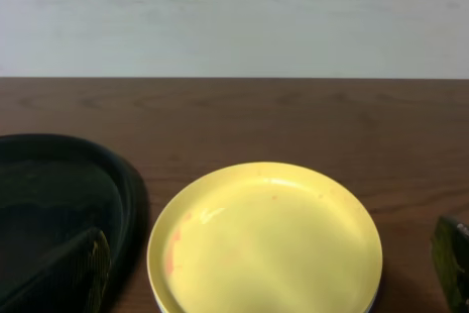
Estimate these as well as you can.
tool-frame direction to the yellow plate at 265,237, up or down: down
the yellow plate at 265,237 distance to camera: 28.8 centimetres
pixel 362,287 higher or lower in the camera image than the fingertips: lower
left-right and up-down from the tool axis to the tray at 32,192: left 24.9 centimetres and down 13.7 centimetres
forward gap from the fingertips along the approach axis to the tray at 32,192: 21.9 centimetres
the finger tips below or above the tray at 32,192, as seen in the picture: below
